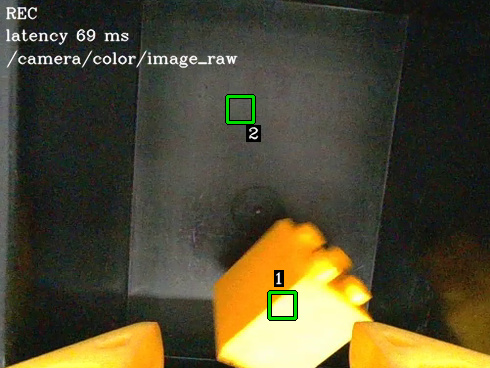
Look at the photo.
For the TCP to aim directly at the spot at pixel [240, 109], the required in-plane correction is 0.2 inches to the left and 1.5 inches up.
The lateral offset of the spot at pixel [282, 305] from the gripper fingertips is 0.3 inches to the right.
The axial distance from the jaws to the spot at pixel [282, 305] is 0.8 inches.
